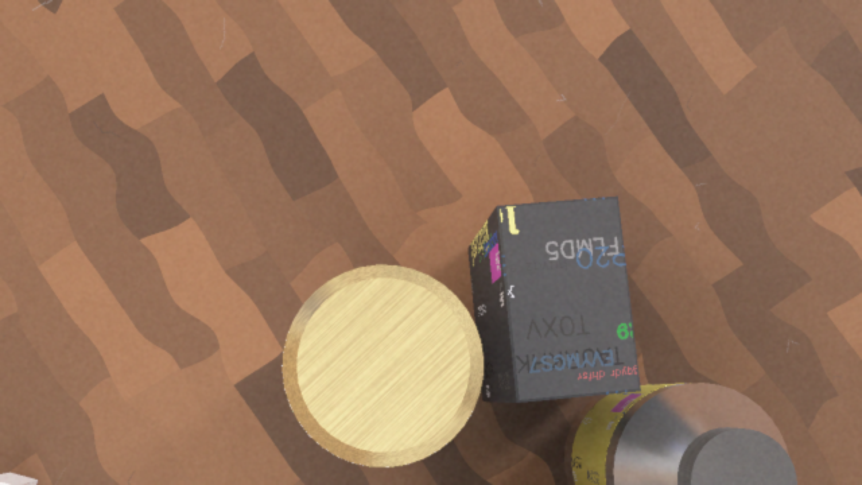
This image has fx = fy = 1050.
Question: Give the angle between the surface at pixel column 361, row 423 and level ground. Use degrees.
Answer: 0

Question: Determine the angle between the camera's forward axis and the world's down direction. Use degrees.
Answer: 9

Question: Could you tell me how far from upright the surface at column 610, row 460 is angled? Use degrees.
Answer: 2

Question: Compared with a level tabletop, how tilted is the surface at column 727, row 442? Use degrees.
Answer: 0

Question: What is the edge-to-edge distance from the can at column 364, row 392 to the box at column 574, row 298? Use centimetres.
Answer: 1.3

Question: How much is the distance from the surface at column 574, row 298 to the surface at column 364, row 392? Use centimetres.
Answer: 8.0

